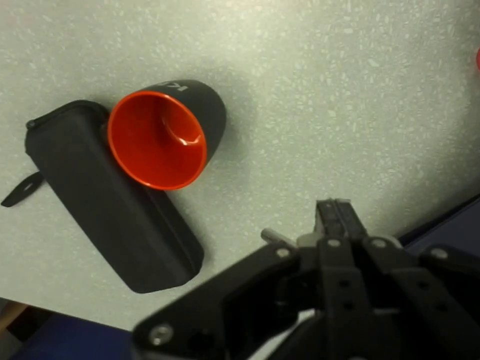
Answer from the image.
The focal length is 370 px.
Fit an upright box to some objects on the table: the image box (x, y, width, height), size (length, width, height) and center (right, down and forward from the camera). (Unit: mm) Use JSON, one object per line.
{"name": "black and orange cup", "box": [107, 80, 119, 110], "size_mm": [88, 87, 90], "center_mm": [-59, -48, 350]}

